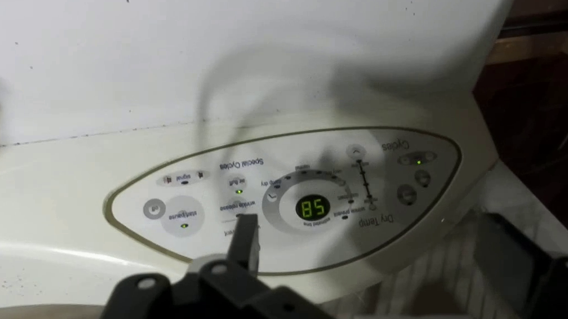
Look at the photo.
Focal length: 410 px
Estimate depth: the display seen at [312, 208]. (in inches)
15.0 in
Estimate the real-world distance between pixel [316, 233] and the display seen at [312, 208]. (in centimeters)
2.4 cm
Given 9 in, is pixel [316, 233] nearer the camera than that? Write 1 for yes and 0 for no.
0
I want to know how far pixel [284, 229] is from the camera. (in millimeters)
367 mm
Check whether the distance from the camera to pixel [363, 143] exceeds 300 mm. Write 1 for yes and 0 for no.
1
